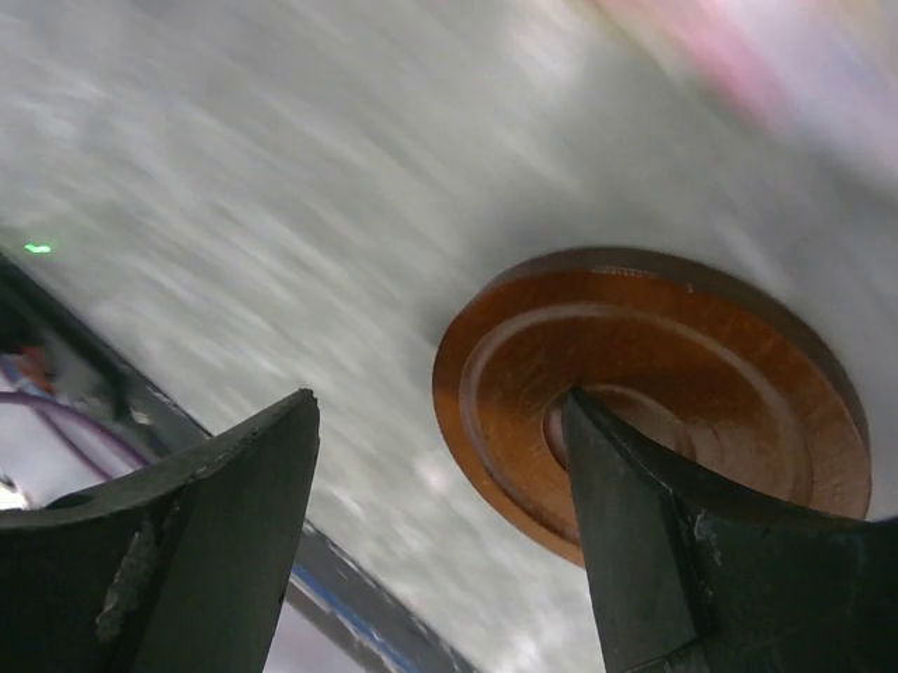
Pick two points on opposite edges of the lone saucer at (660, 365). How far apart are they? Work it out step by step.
True size ≈ 11.0 cm
Edge pixels: (441, 430), (838, 363)
Size in pixels = √((838 − 441)² + (430 − 363)²) = 403 px
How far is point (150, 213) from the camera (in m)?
0.210
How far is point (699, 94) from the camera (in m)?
0.100
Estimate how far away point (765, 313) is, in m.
0.112
